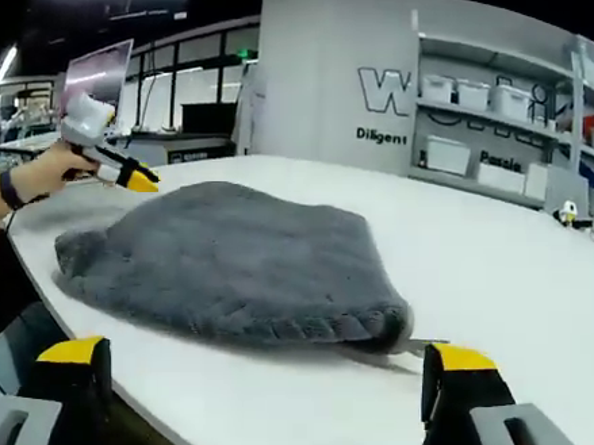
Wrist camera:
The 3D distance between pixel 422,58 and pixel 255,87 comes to 1.8 meters.
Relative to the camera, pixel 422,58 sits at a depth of 2.3 meters.
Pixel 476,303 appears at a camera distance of 0.3 meters.
